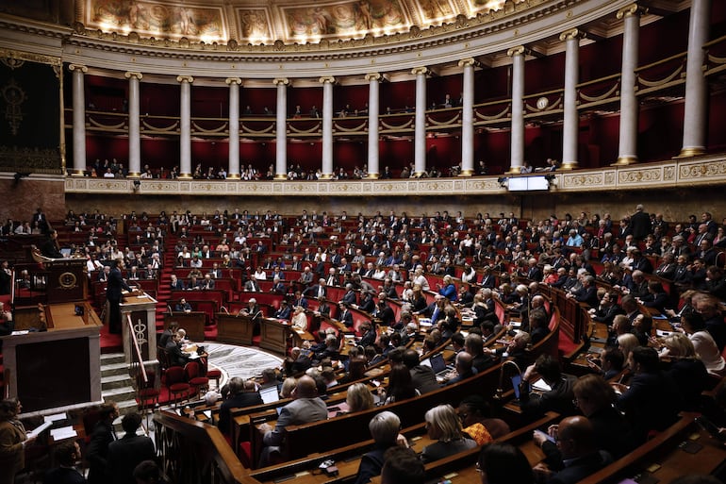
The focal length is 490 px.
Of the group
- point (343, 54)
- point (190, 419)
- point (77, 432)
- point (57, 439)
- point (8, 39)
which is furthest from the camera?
point (343, 54)

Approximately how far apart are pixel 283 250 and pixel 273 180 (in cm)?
736

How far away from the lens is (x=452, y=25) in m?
23.4

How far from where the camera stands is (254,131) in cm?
2867

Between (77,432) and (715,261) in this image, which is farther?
(715,261)

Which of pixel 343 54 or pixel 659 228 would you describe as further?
pixel 343 54

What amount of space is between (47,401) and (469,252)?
12.3 meters

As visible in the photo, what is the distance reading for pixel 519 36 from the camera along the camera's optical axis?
21.5 meters

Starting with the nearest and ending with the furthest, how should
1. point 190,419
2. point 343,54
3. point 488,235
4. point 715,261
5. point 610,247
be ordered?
point 190,419 → point 715,261 → point 610,247 → point 488,235 → point 343,54

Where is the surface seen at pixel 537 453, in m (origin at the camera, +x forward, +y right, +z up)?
(3.66, 1.31, -1.58)

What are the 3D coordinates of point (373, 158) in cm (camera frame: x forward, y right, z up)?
(2634, 58, 446)

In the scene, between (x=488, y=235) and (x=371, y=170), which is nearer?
(x=488, y=235)

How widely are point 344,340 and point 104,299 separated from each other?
805 cm

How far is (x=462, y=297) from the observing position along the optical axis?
11219mm

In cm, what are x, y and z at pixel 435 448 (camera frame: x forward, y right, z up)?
(352, 52, -148)

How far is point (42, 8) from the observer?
2123 cm

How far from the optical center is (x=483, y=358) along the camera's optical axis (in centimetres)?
550

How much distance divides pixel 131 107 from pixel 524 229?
2177cm

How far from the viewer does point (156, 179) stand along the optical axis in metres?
27.0

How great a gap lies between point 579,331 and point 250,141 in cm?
2641

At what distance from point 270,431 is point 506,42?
21.8 m

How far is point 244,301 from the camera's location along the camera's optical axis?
647 inches

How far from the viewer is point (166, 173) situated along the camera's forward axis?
2811cm
